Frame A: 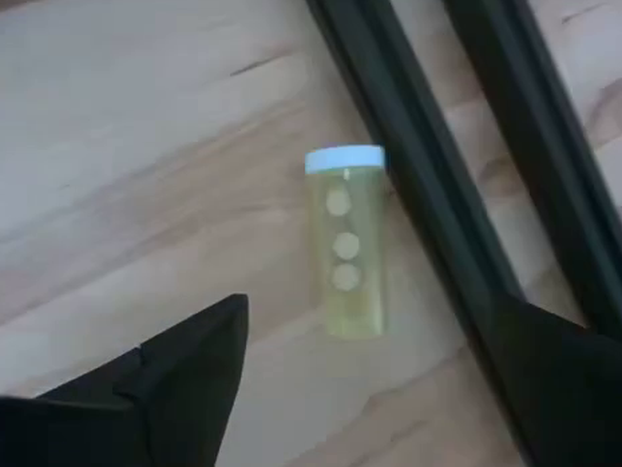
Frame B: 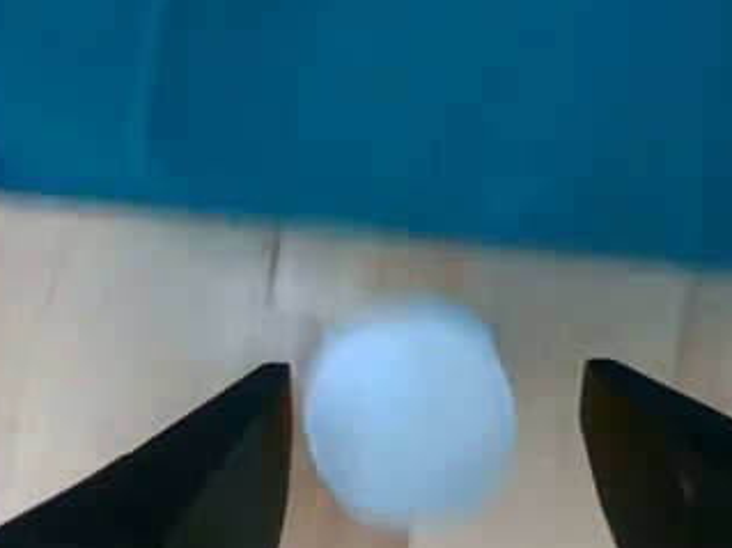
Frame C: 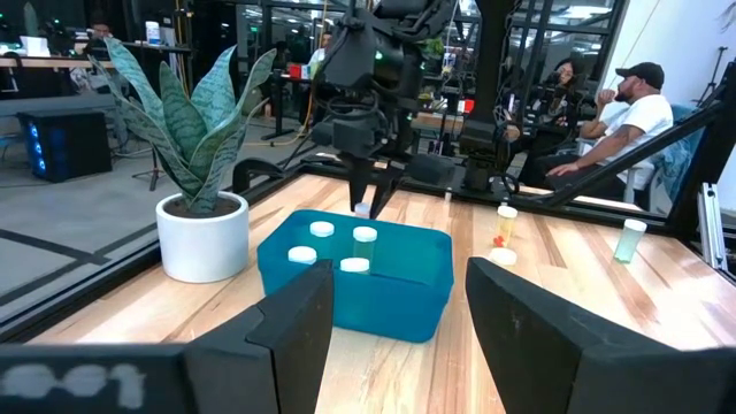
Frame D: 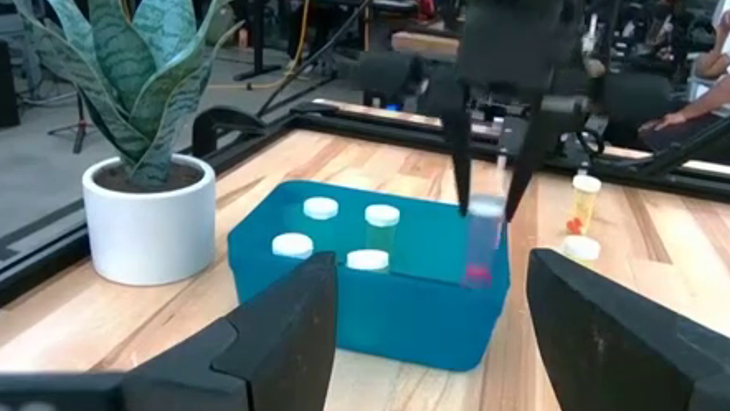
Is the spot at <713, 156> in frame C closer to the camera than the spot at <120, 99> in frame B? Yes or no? no
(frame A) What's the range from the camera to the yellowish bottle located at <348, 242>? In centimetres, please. 16.4 centimetres
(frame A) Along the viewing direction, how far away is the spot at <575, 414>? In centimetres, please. 7.3 centimetres
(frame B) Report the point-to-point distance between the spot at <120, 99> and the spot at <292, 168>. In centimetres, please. 3.8 centimetres
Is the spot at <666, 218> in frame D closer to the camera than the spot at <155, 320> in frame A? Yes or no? no
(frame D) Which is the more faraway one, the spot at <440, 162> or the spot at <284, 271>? the spot at <440, 162>
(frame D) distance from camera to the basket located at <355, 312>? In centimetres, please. 35.2 centimetres
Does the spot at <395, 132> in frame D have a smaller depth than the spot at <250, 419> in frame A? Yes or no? no
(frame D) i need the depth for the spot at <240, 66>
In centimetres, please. 497.8 centimetres
